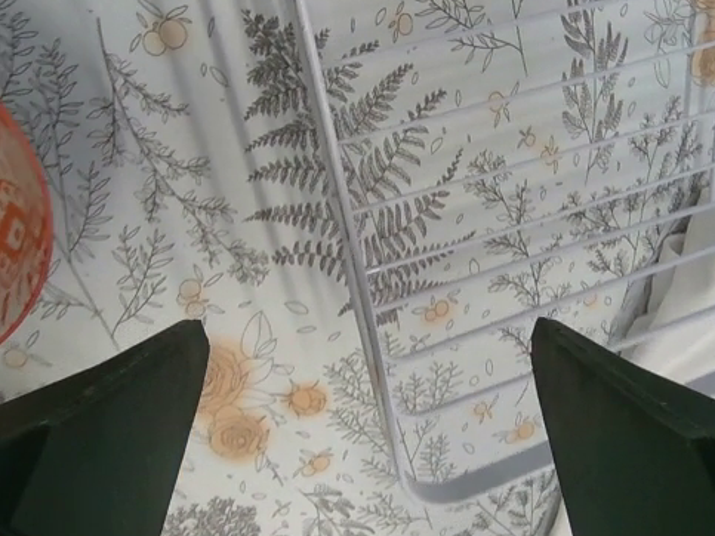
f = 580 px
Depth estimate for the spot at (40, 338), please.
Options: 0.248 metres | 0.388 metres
0.248 metres

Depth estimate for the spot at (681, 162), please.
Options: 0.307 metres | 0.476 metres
0.307 metres

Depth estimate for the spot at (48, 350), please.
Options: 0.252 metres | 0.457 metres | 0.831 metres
0.252 metres

